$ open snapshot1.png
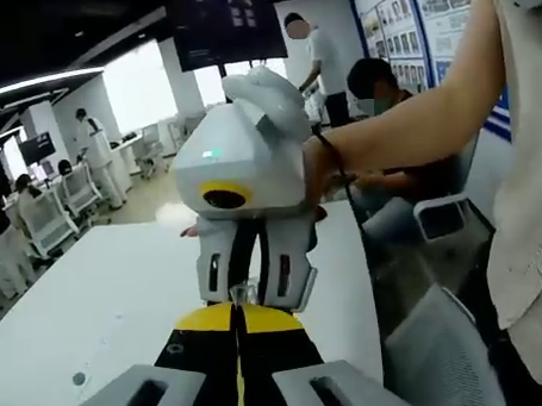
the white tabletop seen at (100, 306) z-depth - 557 mm.
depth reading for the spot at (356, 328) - 417 mm.
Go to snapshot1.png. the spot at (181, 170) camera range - 124 mm.
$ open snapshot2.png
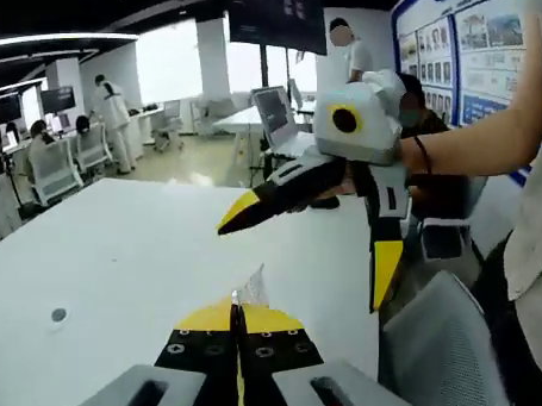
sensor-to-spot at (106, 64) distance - 4621 mm.
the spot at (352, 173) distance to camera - 232 mm.
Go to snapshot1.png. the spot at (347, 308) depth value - 463 mm.
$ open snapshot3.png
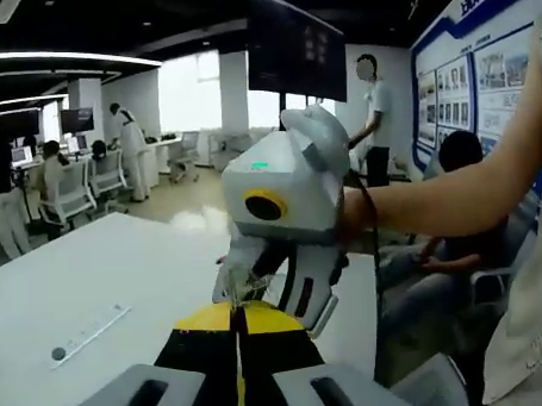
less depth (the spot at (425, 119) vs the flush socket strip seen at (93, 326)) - The flush socket strip seen at (93, 326).
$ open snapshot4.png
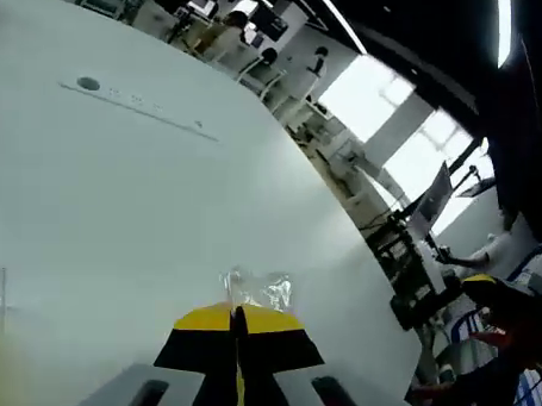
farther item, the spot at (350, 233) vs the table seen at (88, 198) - The spot at (350, 233).
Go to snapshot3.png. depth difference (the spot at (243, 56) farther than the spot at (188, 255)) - 3751 mm.
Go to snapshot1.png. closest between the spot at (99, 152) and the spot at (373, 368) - The spot at (373, 368).
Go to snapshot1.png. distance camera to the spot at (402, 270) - 1256 mm.
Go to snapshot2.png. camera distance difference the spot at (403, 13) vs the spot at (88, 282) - 2256 mm.
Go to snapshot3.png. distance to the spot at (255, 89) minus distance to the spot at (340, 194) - 539 mm.
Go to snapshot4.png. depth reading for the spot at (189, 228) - 250 mm.
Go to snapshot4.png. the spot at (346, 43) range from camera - 5121 mm.
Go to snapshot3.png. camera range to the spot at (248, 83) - 676 mm.
